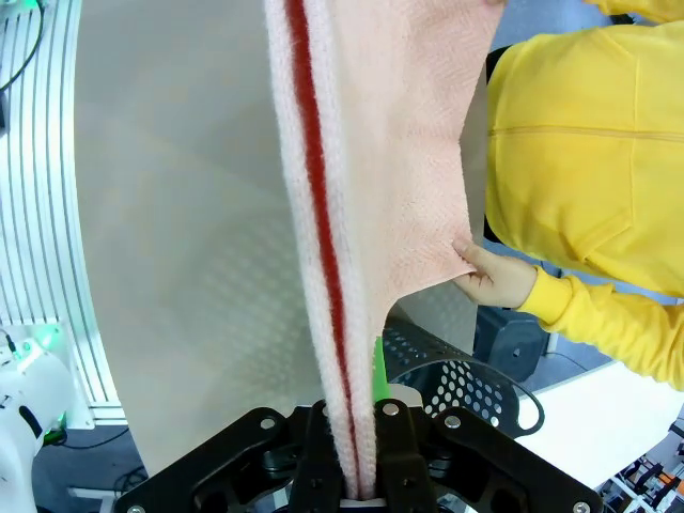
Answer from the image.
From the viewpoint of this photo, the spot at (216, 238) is 48.8 cm away.
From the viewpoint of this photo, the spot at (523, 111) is 47.7 cm away.
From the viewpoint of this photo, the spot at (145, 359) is 50.1 cm away.
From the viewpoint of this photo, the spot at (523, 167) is 49.5 cm away.
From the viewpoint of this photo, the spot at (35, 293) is 55.1 cm away.
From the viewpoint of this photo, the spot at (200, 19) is 40.7 cm away.
